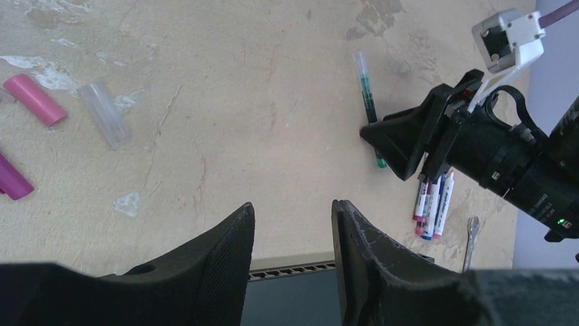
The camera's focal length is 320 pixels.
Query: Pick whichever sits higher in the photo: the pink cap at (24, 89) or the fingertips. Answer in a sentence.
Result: The pink cap at (24, 89) is higher in the photo.
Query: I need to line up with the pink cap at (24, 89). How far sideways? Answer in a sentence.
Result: The side-to-side move that centers the gripper on the pink cap at (24, 89) is 15.8 cm left.
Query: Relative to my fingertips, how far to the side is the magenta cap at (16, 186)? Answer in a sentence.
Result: Laterally, the magenta cap at (16, 186) lies away from the gripper tips by 16.2 cm left.
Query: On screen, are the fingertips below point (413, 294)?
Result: No.
